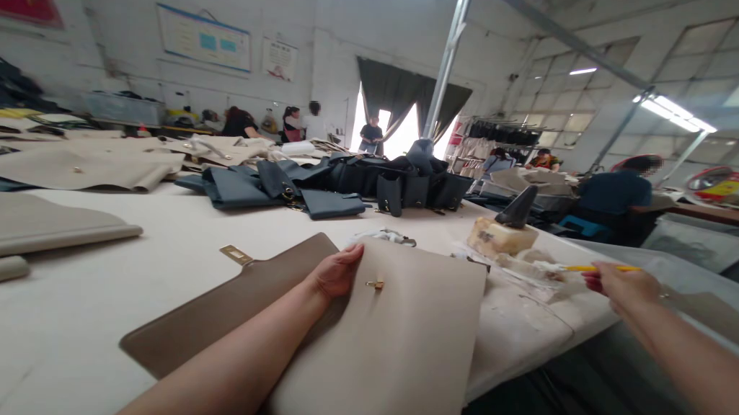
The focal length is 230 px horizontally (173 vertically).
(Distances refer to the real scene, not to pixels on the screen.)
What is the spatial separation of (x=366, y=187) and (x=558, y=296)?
76.0 centimetres

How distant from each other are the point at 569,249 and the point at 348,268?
78.0 cm

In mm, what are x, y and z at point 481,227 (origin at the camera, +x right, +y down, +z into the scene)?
(294, 68, 578)

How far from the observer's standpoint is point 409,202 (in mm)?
893

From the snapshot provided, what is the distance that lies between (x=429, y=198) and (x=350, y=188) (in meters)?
0.333

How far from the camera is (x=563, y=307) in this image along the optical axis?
0.397m

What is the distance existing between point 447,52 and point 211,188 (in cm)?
144.9

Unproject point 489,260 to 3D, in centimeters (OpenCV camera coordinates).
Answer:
(29.9, 17.4, 54.9)

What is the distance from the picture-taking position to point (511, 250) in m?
0.522

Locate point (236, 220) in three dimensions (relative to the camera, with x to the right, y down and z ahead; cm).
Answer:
(-35.7, 4.9, 64.8)

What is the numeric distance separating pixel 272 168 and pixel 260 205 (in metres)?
0.171

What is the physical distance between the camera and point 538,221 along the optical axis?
1094 millimetres

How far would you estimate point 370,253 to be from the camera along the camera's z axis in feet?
1.130

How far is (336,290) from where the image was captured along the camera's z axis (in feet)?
1.091

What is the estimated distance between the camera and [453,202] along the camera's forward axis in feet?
3.080

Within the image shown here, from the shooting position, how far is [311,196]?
2.613 feet

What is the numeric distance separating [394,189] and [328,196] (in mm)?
231

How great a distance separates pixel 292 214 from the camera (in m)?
0.722
